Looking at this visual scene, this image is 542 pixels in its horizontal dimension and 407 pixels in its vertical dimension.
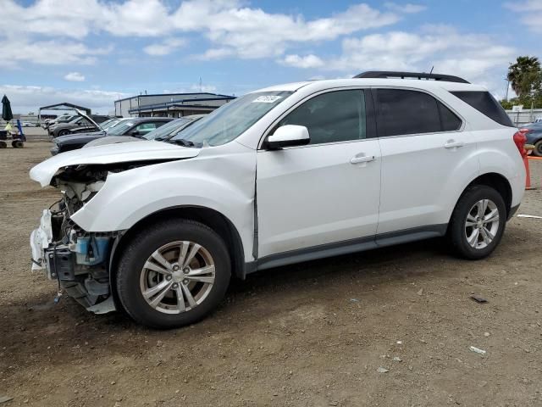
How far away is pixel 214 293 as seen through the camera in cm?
342

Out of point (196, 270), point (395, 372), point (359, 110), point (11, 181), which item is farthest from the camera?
point (11, 181)

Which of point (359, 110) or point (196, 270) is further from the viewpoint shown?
point (359, 110)

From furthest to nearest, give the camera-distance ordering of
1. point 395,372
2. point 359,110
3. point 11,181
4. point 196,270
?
point 11,181, point 359,110, point 196,270, point 395,372

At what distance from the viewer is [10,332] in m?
3.38

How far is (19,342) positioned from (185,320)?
3.87ft

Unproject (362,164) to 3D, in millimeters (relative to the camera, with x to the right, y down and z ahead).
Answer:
(774, -328, 3877)

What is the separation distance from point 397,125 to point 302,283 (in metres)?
1.70

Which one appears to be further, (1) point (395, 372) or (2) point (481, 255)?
(2) point (481, 255)

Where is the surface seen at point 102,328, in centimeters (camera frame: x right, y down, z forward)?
(-127, 94, 343)

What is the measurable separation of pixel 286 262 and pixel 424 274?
1553mm

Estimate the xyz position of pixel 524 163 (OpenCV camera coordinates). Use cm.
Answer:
(270, -43, 484)

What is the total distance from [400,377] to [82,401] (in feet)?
6.11

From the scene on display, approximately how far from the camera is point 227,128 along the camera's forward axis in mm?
3855

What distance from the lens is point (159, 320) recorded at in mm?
3277

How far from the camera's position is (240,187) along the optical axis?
3443 mm

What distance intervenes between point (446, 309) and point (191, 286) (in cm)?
202

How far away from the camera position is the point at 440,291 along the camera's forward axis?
13.1 feet

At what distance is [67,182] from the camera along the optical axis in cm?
345

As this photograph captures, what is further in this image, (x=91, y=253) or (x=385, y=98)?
(x=385, y=98)

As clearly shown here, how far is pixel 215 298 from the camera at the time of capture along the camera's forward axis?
135 inches

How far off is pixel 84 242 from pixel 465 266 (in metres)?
3.60

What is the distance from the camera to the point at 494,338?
3.19 m
